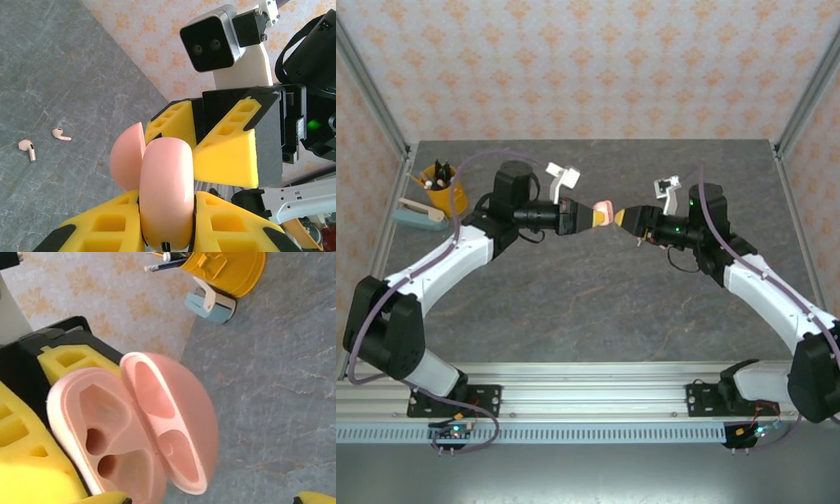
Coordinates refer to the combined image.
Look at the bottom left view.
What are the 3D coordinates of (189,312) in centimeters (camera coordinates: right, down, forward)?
(4.9, -14.4, 80.7)

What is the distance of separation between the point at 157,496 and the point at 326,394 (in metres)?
0.304

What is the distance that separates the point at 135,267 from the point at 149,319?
0.108 m

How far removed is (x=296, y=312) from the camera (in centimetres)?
45.2

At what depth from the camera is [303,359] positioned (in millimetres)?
416

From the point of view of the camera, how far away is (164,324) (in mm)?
792

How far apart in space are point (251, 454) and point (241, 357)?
153 millimetres

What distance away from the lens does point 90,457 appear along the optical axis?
0.354ft

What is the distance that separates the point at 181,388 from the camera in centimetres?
10.8

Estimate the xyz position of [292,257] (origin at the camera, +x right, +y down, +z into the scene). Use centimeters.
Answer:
(17.5, -17.0, 49.6)

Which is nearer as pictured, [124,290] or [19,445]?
[19,445]

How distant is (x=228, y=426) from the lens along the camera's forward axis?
51.5cm

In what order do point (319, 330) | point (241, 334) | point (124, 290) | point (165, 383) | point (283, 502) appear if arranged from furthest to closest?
point (124, 290)
point (241, 334)
point (319, 330)
point (283, 502)
point (165, 383)

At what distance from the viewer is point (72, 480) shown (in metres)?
0.111

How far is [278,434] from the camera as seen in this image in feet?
1.371

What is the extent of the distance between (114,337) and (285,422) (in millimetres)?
445

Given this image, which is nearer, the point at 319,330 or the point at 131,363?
the point at 131,363

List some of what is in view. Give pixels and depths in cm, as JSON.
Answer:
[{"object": "yellow cup", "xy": [226, 255], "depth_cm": 53.0}]
